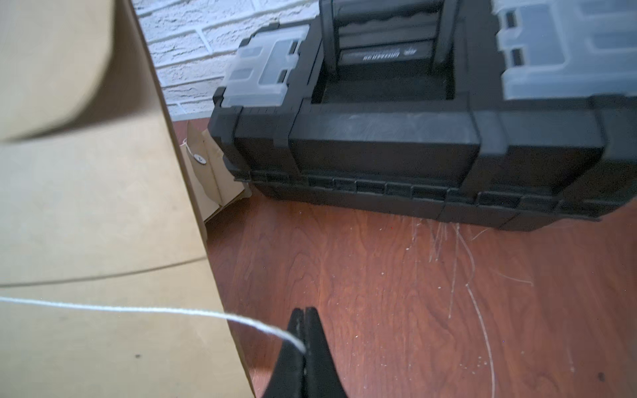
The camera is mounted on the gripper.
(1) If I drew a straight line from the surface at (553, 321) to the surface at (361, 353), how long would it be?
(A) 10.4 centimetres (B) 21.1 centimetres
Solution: B
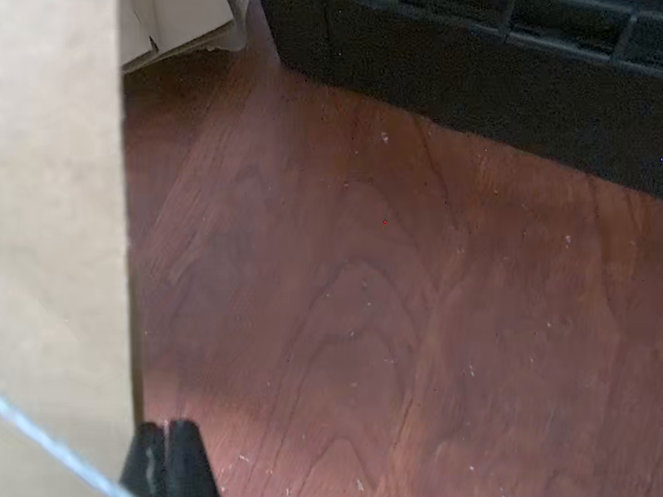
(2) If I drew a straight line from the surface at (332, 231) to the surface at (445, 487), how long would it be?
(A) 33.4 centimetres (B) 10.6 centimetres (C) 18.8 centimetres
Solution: B
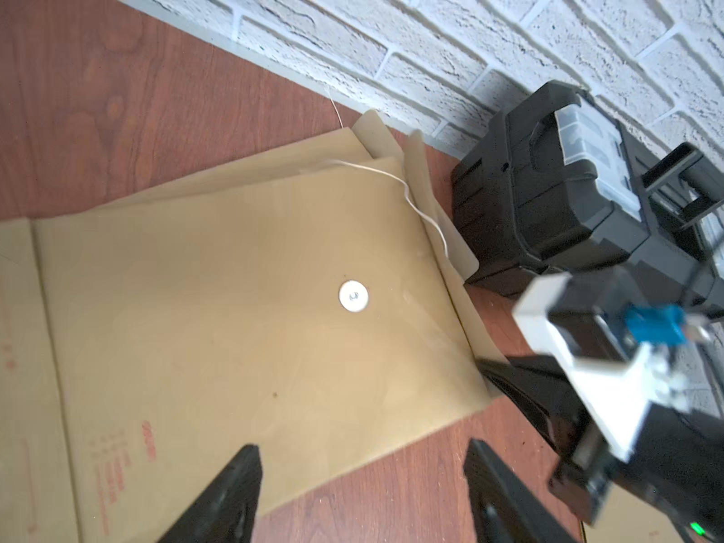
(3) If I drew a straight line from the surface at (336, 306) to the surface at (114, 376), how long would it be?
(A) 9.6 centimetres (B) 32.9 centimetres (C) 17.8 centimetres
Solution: C
